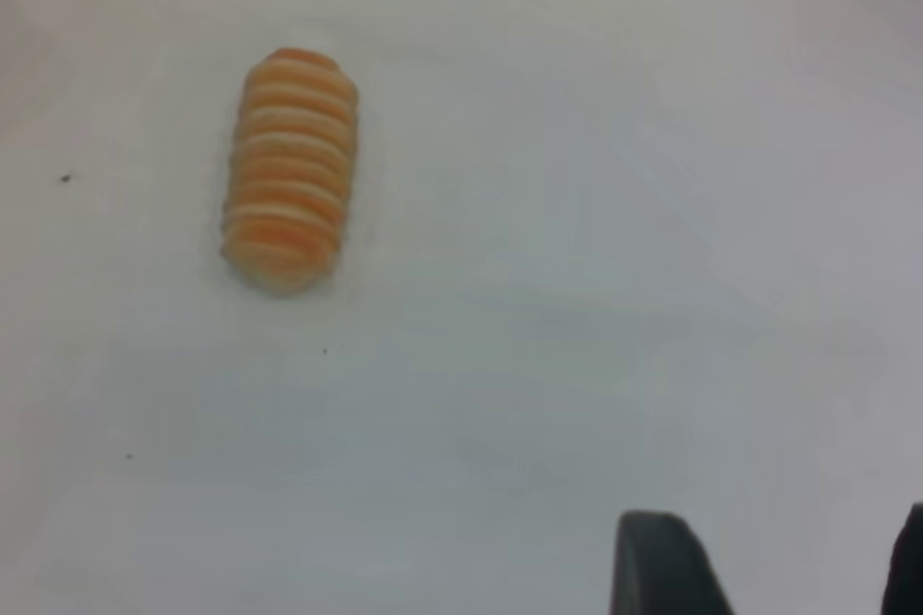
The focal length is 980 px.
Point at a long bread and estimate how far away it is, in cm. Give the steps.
Pixel: (289, 169)
Edge pixels: (230, 162), (352, 180)
Apparent size = √((352 − 230)² + (180 − 162)²) = 123 px
Actual size ≈ 6.3 cm
Distance from the camera = focal length × actual size ÷ apparent size = 980 × 6.3 ÷ 123 = 50.2 cm
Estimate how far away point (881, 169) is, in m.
0.552
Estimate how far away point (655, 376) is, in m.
0.483
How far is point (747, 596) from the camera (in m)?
0.429
